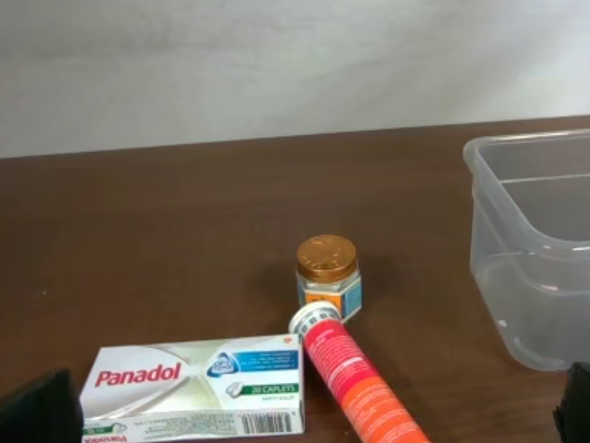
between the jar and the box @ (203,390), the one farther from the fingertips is the jar.
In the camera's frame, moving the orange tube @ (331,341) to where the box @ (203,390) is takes 6.9 cm to the left, 2.1 cm down and 2.0 cm back.
